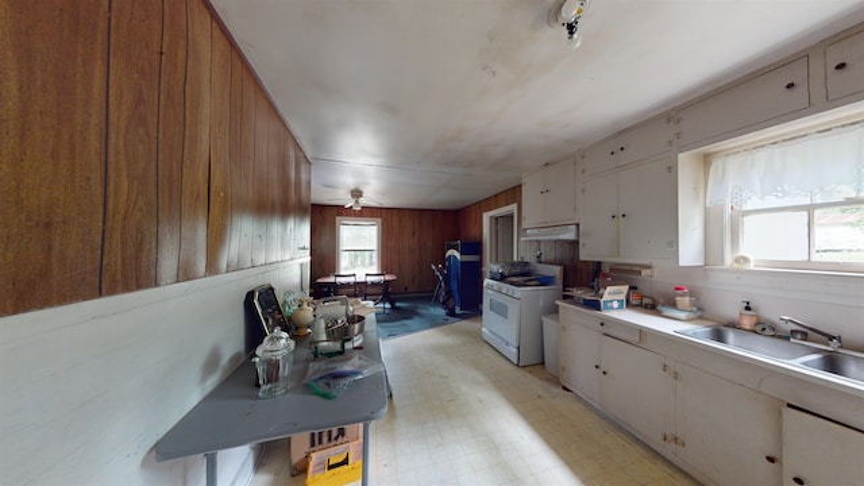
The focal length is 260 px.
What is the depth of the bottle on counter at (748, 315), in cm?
174.7
